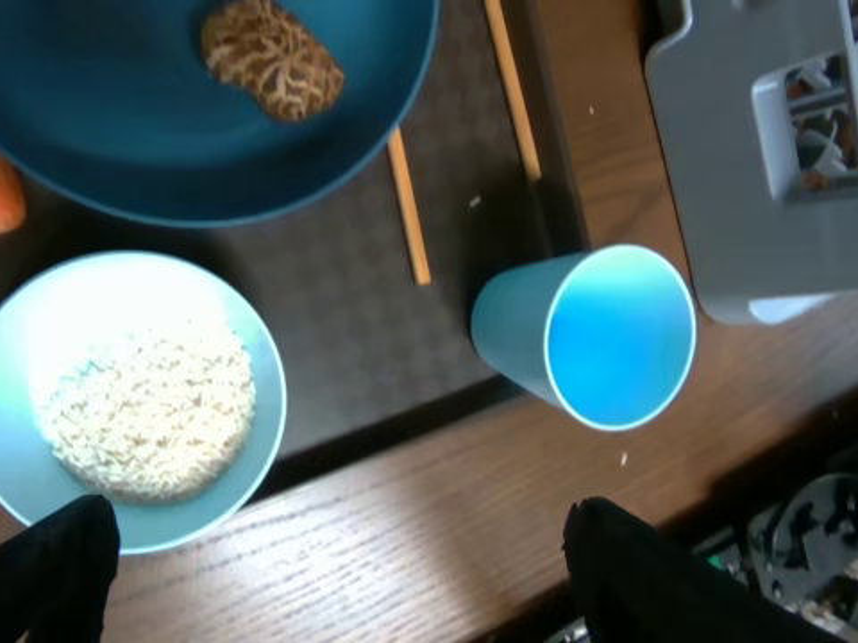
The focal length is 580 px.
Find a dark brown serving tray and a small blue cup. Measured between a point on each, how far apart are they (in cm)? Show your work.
Dark brown serving tray: pixel (361, 340), depth ~ 29.5 cm
Small blue cup: pixel (585, 336), depth ~ 29.2 cm
Difference across the image ~ 11.2 cm
Depth difference = 29.5 - 29.2 = 0.3 cm
Distance = sqrt(difference across the image**2 + depth difference**2) = sqrt(11.2**2 + 0.3**2) = 11.2 cm
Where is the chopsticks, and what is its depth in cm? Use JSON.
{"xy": [410, 225], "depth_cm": 29.5}
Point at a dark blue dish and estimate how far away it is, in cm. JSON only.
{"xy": [129, 124], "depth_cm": 25.6}
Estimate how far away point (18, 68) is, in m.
0.24
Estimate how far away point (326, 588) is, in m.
0.31
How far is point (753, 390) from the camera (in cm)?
37.3
